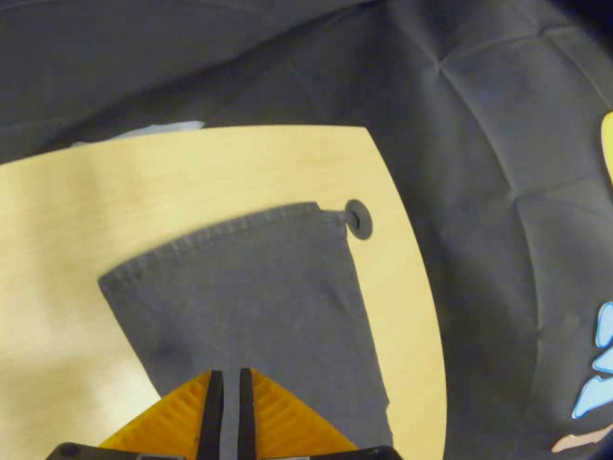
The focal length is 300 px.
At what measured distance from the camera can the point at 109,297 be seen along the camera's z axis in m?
0.177

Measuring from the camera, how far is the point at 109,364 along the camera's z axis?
16.5cm

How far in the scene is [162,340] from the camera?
19.4 centimetres

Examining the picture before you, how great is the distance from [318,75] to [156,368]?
0.914 metres

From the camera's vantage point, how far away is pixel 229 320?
0.233 metres

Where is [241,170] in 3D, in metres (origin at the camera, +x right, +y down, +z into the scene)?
(-0.065, -0.071, 0.298)

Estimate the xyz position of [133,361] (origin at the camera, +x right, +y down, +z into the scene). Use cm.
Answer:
(-12.7, 11.6, 17.9)

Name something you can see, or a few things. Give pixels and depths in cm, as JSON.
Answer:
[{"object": "flat leg panel", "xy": [267, 303], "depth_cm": 26.4}, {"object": "table", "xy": [357, 216], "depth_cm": 40.9}]

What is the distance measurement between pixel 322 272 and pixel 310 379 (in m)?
0.130

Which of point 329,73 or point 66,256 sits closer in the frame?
point 66,256

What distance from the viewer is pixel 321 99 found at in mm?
830

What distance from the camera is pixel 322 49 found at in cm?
75.7

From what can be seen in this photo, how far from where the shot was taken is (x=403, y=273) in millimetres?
457

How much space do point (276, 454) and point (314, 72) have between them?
962 mm

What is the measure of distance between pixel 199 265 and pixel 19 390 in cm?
19.3

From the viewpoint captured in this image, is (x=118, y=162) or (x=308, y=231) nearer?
(x=118, y=162)

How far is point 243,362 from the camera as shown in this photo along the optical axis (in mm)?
231

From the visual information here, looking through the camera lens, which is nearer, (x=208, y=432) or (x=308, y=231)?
(x=208, y=432)
